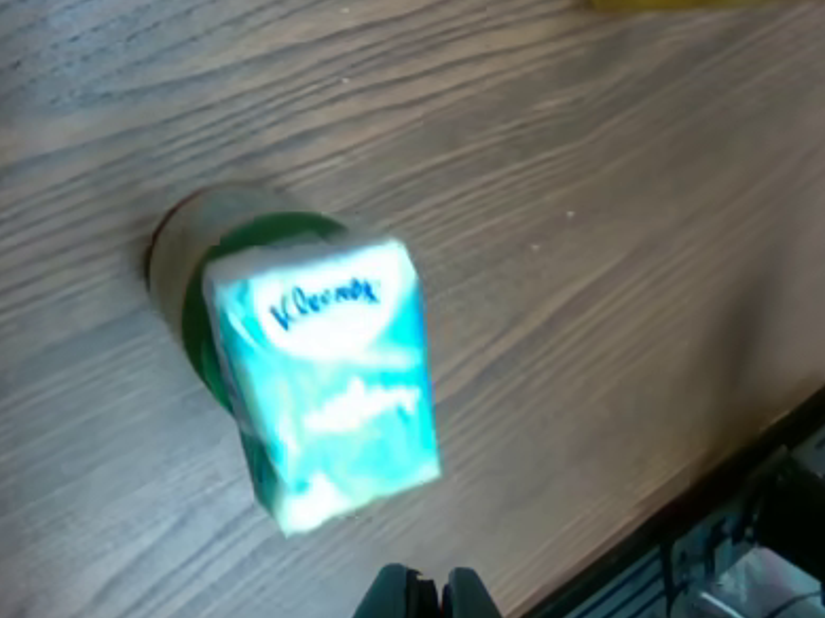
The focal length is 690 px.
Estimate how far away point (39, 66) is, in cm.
21.4
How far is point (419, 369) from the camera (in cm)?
19.2
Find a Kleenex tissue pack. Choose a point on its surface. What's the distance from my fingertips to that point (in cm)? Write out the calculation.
Where the fingertips would meet: pixel (418, 600), depth ≈ 9.5 cm
Kleenex tissue pack: pixel (312, 303), depth ≈ 16.9 cm
Ahead = object depth - fingertip depth = 16.9 - 9.5 = 7.4 cm
Right of the fingertips ≈ -2.7 cm
Down from the fingertips ≈ -4.7 cm
Distance = √(ahead² + right² + down²) = √(7.4² + (-2.7)² + (-4.7)²) = 9.2 cm
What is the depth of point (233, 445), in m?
0.30
